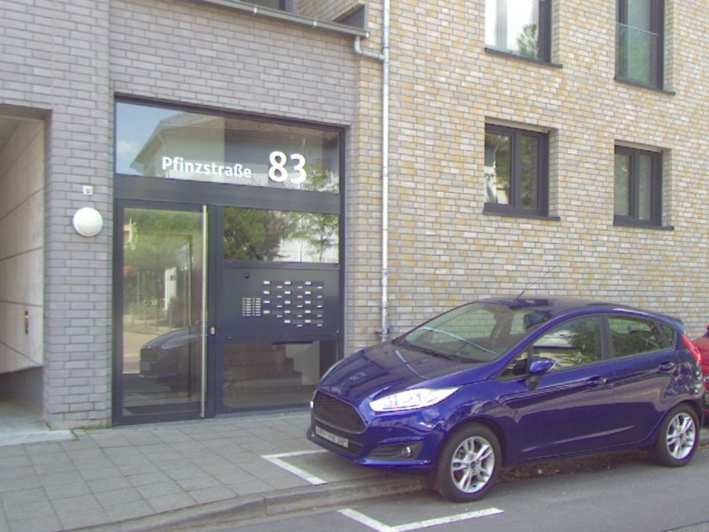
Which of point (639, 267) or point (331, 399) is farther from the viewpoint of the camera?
point (639, 267)

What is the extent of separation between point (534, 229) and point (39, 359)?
21.8 ft

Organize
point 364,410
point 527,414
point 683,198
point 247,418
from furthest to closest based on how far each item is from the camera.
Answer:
point 683,198, point 247,418, point 527,414, point 364,410

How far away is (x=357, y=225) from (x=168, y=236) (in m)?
2.68

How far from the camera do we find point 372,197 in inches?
353

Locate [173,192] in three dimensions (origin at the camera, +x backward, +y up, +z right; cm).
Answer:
(-793, 76, -196)

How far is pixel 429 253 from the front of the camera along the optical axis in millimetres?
9415

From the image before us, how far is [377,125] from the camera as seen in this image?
9.06 meters

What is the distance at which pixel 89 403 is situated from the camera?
23.6 ft

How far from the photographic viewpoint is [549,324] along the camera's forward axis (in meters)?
6.00

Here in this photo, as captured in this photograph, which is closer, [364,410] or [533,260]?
[364,410]

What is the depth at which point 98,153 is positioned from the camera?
287 inches

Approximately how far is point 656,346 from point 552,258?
13.4ft

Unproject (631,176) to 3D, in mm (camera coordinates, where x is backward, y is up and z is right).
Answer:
(-11954, 1406, 4511)

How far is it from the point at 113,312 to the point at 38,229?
1176 mm

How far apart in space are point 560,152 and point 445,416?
6.48 metres

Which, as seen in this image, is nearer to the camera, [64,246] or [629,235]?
[64,246]

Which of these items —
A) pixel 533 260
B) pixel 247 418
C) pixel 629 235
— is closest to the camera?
pixel 247 418

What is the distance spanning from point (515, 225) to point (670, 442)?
163 inches

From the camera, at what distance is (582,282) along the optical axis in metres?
10.9

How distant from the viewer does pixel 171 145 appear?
964 centimetres

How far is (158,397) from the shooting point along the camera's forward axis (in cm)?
957

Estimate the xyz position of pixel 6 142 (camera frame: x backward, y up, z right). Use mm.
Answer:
(-10037, 1631, -4795)
